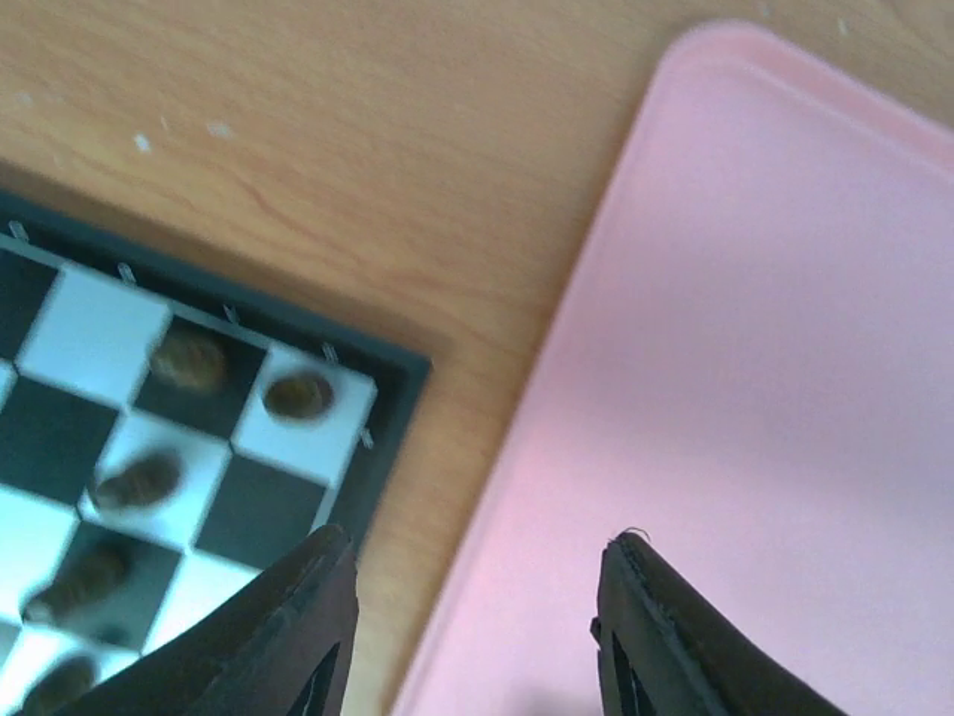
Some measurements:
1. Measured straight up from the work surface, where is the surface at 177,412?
1.7 cm.
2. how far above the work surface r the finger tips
10.2 cm.
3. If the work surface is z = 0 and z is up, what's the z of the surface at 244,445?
1.6 cm.
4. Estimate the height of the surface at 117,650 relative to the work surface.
1.7 cm.
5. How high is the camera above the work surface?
19.8 cm.
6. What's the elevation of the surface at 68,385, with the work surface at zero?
1.7 cm.
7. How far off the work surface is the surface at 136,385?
1.6 cm.
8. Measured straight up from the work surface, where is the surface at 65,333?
1.7 cm.
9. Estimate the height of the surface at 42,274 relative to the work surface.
1.7 cm.
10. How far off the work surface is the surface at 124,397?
1.7 cm.
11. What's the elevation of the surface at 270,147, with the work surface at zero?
0.0 cm.
